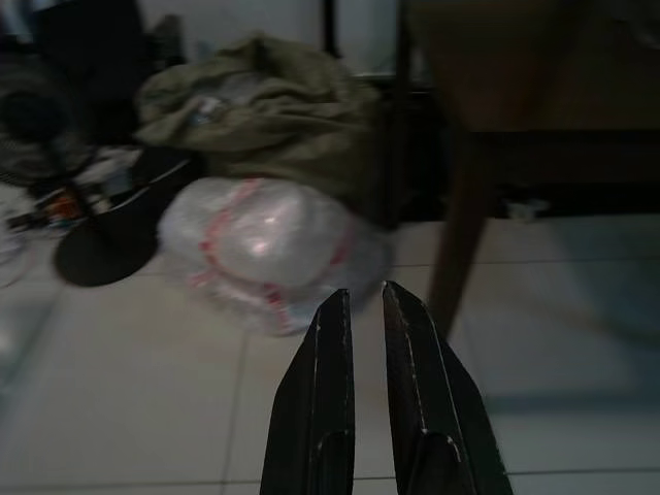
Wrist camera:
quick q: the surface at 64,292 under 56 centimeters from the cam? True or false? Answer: False.
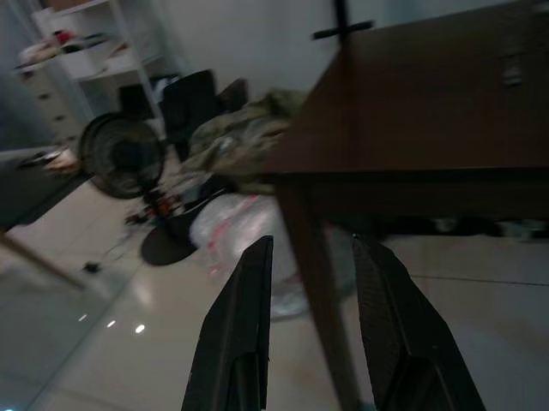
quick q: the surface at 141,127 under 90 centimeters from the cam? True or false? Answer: False.
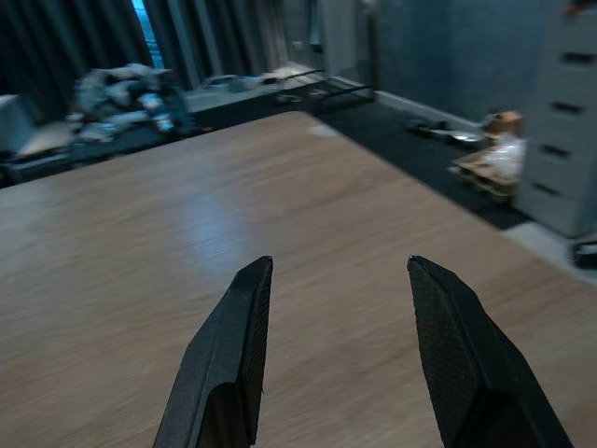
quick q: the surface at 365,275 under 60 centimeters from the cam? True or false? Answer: True.
